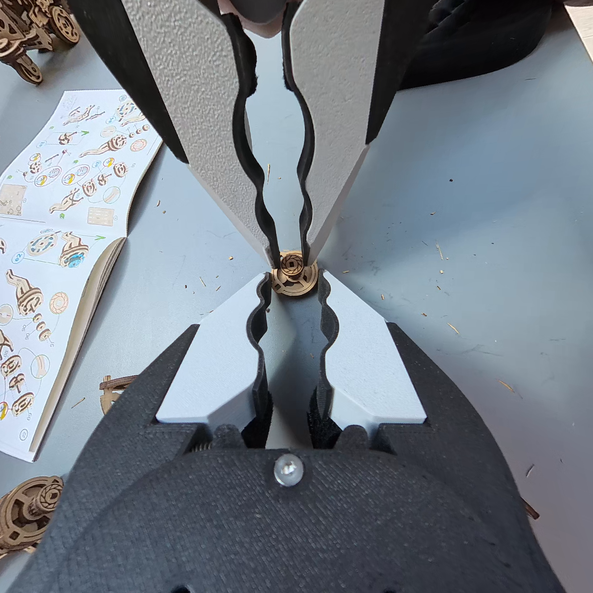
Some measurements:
Between the flat round wooden disc at (293, 288) and the larger model at (32, 29), which is further from where the shot was taken? -> the larger model
Which one's nearer, the smaller round wooden hub at (291, 263) or the open instruction booklet at (64, 240)? -> the smaller round wooden hub
What depth would a depth sensor at the camera report for the surface at (373, 527)? Roughly is fine. -> about 0.04m
